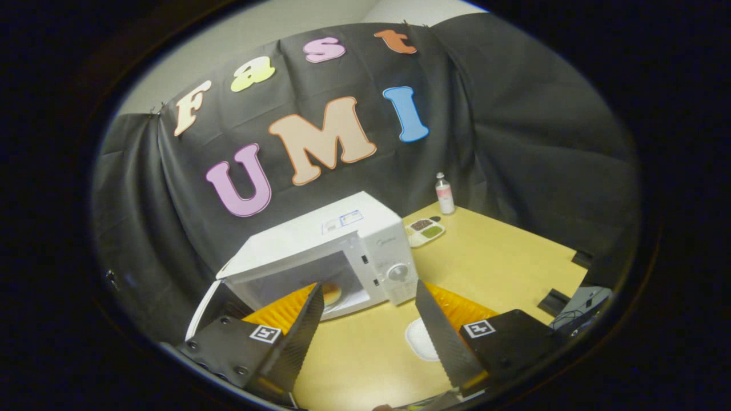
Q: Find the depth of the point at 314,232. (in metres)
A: 0.368 m.
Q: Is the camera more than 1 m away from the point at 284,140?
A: No.
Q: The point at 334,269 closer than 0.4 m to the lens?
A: No.
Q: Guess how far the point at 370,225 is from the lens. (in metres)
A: 0.319 m.
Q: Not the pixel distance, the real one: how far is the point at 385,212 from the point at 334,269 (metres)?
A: 0.314 m.
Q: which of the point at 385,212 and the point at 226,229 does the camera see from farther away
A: The point at 226,229.
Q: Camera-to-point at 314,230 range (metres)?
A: 0.381 m.
